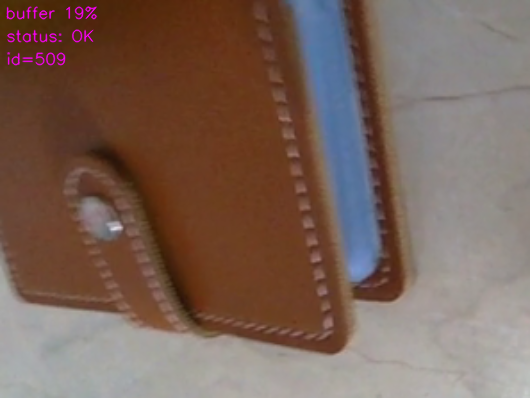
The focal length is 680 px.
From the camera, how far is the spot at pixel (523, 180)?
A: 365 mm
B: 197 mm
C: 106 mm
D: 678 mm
C
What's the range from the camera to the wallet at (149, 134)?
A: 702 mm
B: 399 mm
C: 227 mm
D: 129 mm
D
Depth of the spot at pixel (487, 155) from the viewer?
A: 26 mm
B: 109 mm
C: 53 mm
B
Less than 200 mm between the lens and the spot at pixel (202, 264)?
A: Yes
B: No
A
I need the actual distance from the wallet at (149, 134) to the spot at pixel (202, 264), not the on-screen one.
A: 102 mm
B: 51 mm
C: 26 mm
C
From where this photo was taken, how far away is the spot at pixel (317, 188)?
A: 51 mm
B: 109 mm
B
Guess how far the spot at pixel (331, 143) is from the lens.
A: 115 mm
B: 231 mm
A
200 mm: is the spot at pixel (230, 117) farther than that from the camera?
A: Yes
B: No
B
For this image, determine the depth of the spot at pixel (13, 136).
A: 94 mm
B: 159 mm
B
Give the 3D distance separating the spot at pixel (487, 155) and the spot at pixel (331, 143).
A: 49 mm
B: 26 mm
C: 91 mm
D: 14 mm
B
